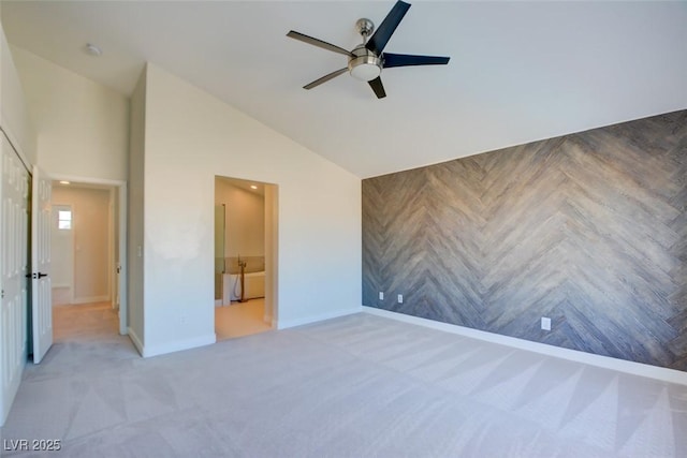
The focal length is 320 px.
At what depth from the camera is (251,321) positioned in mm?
5180

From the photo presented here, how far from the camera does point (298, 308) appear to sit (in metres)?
4.96

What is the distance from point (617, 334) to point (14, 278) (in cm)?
562

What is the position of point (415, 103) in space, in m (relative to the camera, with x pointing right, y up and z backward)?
(0.79, 1.36, -3.52)

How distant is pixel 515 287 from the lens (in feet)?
12.9

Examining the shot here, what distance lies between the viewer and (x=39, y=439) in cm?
209

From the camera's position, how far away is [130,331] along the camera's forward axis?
4.34 meters

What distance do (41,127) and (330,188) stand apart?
3782 mm

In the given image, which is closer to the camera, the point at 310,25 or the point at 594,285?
the point at 310,25

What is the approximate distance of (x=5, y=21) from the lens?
3.21 metres

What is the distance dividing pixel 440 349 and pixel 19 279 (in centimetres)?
437

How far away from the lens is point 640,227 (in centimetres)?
312

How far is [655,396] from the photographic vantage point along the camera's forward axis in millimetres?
2695

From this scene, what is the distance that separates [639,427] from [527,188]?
8.02 ft

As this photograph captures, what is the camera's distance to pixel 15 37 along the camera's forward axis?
3.48 m

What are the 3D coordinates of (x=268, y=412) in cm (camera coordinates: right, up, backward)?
(-56, -138, -243)

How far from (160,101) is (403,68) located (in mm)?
2788

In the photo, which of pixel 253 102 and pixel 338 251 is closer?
pixel 253 102

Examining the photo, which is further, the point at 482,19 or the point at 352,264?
the point at 352,264

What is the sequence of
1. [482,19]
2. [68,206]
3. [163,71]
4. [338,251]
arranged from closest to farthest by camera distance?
[482,19] → [163,71] → [338,251] → [68,206]

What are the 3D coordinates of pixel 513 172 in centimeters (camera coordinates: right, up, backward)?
(208, 70, -395)

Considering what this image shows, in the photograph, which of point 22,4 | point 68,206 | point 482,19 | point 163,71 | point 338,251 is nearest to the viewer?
point 482,19

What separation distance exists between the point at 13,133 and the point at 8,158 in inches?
11.2
